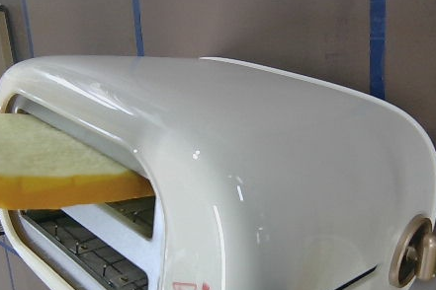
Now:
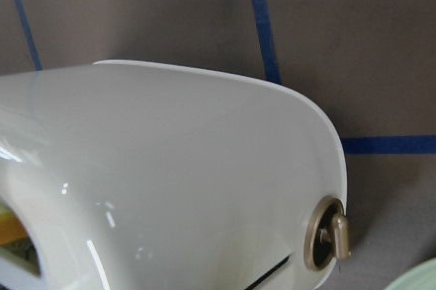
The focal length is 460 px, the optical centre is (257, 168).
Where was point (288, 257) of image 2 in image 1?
[375, 267]
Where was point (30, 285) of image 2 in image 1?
[136, 247]
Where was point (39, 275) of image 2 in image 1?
[149, 238]
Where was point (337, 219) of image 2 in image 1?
[429, 238]
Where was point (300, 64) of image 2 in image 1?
[407, 85]
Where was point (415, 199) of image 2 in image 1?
out of view
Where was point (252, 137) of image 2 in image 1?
[362, 145]
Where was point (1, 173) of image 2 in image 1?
[139, 137]
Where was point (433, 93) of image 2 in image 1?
out of view
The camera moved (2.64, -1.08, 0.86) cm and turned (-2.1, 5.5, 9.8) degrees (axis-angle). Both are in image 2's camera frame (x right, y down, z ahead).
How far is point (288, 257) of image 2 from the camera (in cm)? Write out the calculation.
Match in image 1: (375, 267)
Lens distortion: small
Without the rotation = (375, 267) rotated by (2.1, -5.5, -9.8) degrees = (342, 231)
Parallax in x = 342 - 288 = 54 px
Pixels from centre = 342 - 257 = 85 px
Depth = (focal length * move right - pixels from centre * move ahead) / parallax = (460 * 2.64 - 85 * 0.86) / 54 = (1214.4 - 73.1) / 54 = 1141.3 / 54 = 21.1 cm
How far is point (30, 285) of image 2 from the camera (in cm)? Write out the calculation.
Match in image 1: (136, 247)
Lens distortion: small
Without the rotation = (136, 247) rotated by (2.1, -5.5, -9.8) degrees = (103, 255)
Parallax in x = 103 - 30 = 73 px
Pixels from centre = 103 - 257 = -154 px
Depth = (focal length * move right - pixels from centre * move ahead) / parallax = (460 * 2.64 - (-154) * 0.86) / 73 = (1214.4 - (-132.44)) / 73 = 1346.84 / 73 = 18.4 cm
